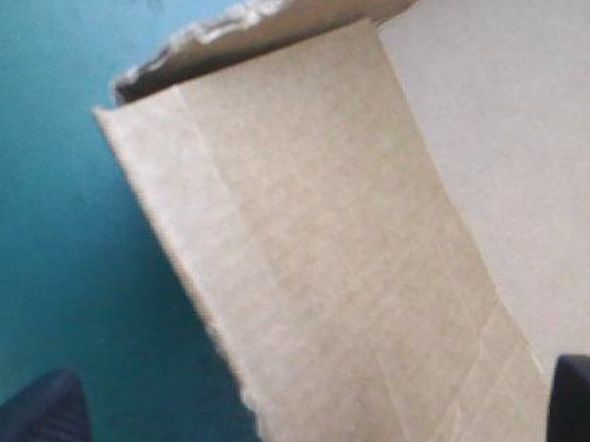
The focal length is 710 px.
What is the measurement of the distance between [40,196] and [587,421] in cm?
18.9

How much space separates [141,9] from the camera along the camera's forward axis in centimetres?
24.1

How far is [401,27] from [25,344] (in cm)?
16.9

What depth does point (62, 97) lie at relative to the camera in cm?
23.7

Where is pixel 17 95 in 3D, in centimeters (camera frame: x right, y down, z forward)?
(-9.0, -4.1, 23.5)

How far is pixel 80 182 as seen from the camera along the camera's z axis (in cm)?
23.9

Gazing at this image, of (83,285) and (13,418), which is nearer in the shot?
(13,418)

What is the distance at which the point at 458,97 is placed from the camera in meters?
0.256

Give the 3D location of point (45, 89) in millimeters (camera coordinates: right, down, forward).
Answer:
(-82, -43, 236)

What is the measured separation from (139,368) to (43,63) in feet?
0.348

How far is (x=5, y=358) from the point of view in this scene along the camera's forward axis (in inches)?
9.29

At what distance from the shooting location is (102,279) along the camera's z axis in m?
0.240

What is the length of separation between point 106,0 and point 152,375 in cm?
12.7

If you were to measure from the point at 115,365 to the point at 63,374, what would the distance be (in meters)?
0.133

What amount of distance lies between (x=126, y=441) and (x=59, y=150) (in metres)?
0.100

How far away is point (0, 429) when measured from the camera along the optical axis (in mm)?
95

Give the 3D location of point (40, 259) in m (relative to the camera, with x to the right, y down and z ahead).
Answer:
(-0.084, 0.013, 0.237)

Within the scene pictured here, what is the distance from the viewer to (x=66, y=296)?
239 millimetres

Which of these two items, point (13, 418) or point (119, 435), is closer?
point (13, 418)

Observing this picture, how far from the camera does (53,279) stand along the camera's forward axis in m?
0.238

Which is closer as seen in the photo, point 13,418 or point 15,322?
point 13,418
